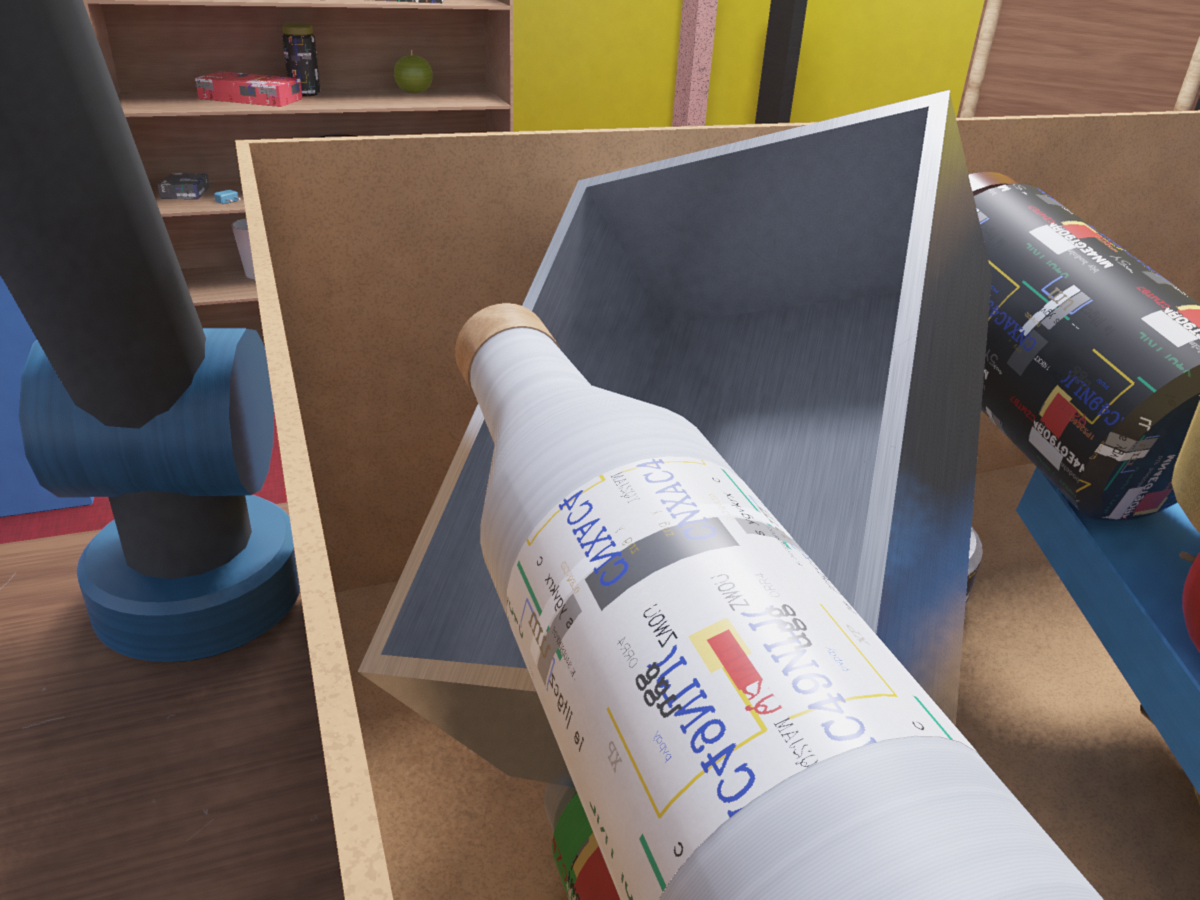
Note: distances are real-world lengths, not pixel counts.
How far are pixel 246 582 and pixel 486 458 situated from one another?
0.178 m

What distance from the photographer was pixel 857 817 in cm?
11.7

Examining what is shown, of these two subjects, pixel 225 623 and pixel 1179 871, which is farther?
pixel 225 623

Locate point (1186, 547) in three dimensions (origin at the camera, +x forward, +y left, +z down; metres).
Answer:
(0.355, -0.226, 0.038)

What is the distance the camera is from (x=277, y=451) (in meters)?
1.731

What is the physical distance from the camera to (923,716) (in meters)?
0.134

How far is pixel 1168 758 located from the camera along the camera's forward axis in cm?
39.0

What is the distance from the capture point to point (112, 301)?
317mm

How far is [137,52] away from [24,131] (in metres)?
1.802

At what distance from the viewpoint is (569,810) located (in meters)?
0.292

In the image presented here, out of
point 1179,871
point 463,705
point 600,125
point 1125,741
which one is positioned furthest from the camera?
point 600,125

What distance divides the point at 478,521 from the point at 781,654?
6.49 inches

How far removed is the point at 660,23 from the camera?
3293mm

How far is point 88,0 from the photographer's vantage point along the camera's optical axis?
5.040ft

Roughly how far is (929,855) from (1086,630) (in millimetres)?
404

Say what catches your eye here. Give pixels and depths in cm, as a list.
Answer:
- jar (1084, 354): 33.0 cm

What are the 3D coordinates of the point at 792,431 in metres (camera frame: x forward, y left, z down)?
(0.336, -0.070, -0.007)

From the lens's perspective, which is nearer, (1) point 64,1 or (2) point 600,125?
(1) point 64,1
